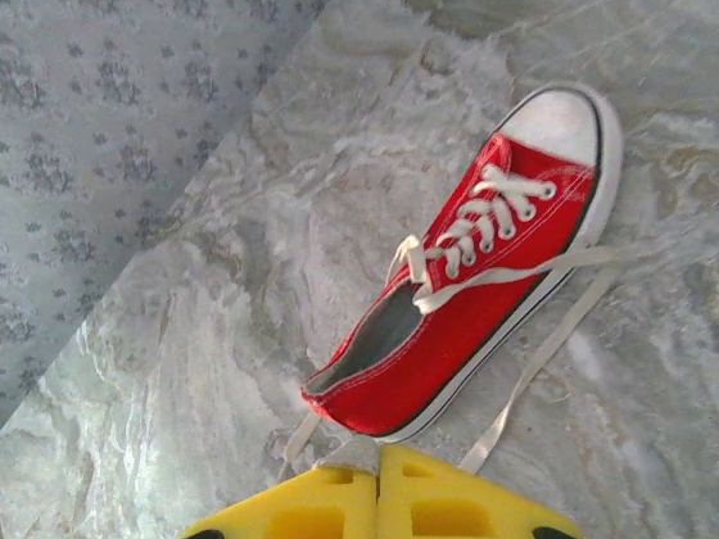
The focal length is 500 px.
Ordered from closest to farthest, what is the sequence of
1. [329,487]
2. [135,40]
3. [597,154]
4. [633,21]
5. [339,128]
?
[329,487] → [597,154] → [633,21] → [339,128] → [135,40]

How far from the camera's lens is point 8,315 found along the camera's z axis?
55.7cm

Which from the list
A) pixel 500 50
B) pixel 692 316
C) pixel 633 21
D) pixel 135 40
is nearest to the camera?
pixel 692 316

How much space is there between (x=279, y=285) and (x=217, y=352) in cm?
7.8

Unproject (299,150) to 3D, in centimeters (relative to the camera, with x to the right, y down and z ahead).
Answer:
(-5.6, -11.2, 47.8)

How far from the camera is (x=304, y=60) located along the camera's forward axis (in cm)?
53.4

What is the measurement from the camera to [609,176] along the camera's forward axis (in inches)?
11.01

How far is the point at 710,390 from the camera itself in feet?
0.779

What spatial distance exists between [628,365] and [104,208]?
54.3 centimetres

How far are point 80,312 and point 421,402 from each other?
0.495 metres

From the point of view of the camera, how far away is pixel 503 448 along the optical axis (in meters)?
0.276

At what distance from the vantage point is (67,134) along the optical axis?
1.687 ft

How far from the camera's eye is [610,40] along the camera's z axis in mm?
349

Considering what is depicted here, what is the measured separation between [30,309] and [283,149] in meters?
0.348

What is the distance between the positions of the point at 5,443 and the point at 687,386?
0.631m

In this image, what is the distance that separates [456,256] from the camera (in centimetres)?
26.9

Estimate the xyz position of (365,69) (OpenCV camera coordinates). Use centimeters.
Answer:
(0.6, -18.8, 47.7)

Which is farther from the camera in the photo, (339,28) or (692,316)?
(339,28)

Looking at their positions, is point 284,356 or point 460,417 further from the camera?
point 284,356

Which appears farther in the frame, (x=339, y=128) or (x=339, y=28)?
(x=339, y=28)

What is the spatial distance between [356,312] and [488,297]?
0.396ft

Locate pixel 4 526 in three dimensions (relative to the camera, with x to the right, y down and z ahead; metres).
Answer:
(-0.342, 0.248, 0.480)

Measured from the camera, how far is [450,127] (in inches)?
15.48
